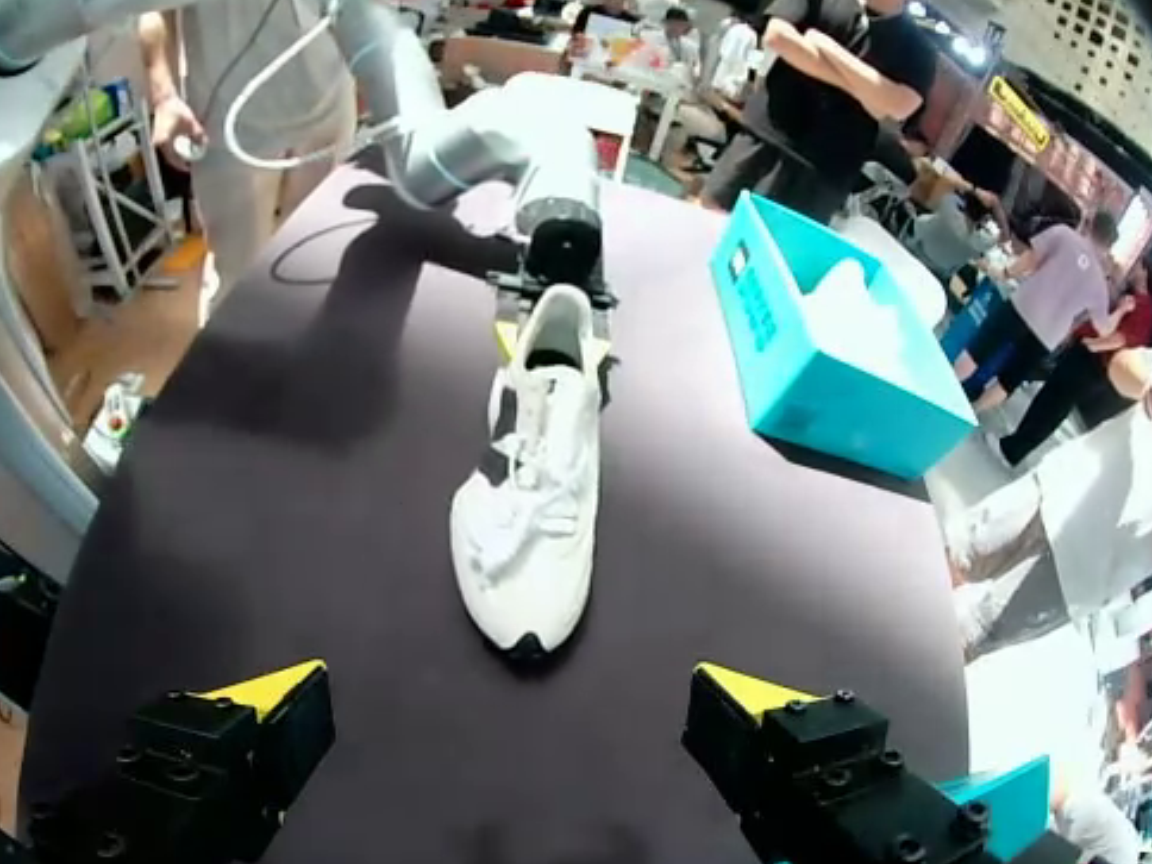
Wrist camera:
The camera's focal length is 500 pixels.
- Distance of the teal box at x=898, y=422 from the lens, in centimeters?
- Approximately 45.7 centimeters.
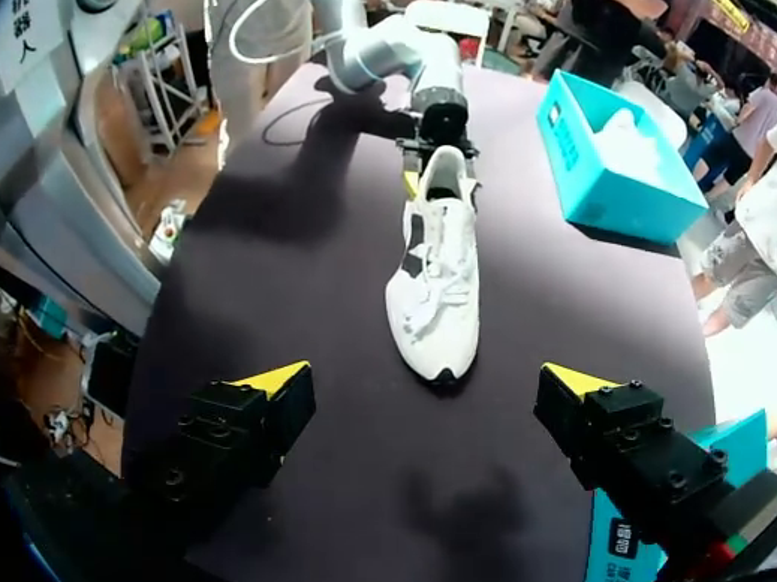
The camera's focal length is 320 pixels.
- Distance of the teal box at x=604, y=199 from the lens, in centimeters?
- Approximately 47.1 centimeters.
